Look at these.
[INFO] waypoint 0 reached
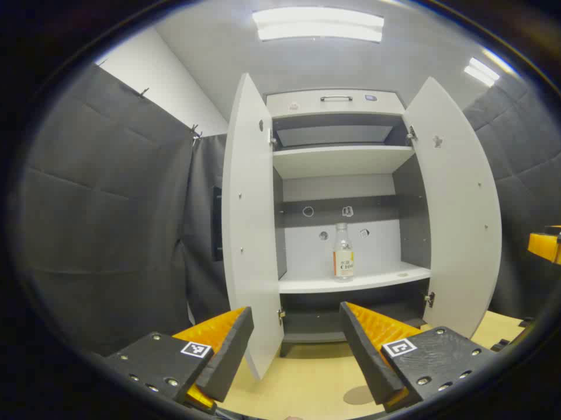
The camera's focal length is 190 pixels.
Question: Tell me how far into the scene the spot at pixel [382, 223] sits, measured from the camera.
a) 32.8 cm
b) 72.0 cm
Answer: b

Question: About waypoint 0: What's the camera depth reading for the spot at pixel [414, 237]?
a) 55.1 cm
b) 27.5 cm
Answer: a

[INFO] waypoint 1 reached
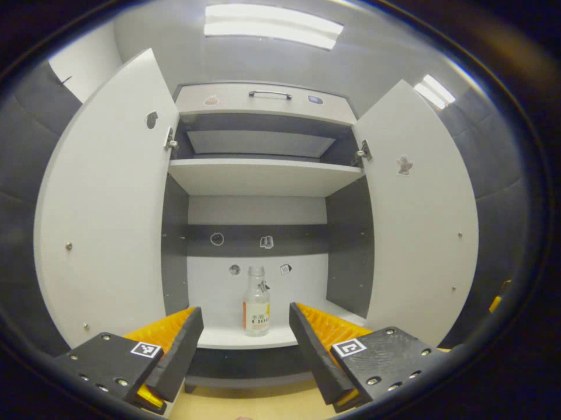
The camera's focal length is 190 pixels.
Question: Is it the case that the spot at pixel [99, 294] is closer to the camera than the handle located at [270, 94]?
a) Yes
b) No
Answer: a

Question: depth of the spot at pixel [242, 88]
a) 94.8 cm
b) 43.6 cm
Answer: b

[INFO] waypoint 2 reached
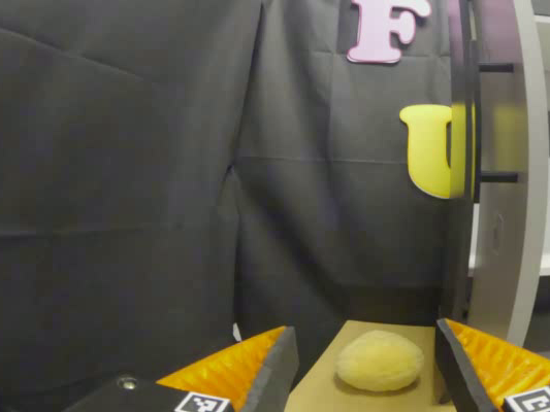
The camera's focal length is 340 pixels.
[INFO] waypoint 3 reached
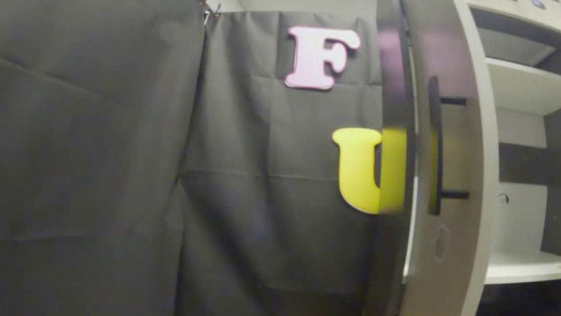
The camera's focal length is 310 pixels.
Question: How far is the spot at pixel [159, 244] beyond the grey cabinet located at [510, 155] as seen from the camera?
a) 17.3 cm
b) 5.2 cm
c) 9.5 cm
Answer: a

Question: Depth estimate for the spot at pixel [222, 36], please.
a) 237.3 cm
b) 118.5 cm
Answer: b

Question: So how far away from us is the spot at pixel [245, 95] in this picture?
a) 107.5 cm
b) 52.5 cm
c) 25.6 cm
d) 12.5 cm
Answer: a

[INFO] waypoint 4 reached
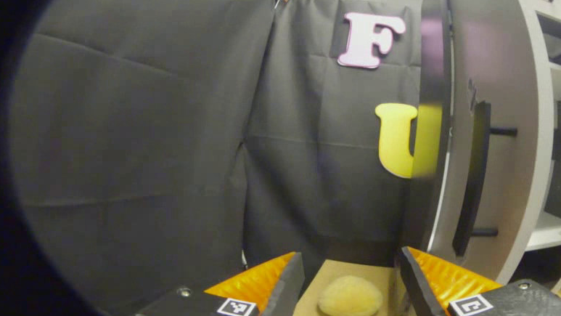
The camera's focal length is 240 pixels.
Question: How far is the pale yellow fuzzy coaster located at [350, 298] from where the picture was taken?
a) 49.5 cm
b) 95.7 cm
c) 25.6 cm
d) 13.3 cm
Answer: a

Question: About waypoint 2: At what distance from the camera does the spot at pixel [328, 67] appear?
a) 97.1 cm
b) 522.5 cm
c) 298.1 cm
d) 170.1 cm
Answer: a

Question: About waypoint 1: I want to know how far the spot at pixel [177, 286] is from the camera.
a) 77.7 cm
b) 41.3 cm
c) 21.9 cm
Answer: b

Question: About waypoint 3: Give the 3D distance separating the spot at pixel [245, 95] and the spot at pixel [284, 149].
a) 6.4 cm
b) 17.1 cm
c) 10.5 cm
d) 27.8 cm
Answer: d

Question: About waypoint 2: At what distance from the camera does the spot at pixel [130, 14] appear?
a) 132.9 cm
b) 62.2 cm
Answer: b

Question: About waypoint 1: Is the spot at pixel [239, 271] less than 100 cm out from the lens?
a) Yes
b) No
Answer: a

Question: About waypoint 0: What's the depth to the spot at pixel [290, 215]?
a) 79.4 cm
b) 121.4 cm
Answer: a

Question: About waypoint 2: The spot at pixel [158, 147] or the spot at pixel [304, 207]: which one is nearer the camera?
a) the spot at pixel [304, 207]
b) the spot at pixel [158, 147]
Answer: b

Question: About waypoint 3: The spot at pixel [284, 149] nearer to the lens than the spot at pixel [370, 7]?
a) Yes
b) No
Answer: a

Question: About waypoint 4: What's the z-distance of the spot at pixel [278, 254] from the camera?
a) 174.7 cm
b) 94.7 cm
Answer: b

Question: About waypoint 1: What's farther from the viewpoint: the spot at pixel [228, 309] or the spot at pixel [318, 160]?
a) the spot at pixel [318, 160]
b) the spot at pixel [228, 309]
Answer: a

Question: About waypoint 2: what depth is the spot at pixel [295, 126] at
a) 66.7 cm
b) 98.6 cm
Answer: b

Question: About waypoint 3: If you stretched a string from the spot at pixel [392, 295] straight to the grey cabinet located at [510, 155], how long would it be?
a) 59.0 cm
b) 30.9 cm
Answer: a

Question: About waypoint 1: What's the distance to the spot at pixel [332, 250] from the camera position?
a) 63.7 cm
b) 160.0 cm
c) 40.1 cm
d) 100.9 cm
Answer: a

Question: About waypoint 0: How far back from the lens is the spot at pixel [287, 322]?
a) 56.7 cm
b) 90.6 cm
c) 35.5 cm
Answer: a

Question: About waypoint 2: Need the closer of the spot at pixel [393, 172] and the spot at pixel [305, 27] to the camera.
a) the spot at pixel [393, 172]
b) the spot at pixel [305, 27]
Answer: a

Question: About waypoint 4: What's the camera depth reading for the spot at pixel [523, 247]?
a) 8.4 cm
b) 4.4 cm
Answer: a

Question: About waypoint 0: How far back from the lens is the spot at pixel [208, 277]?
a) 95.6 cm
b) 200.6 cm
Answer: a

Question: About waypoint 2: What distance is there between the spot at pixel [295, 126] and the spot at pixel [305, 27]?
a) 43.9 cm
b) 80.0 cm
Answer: a

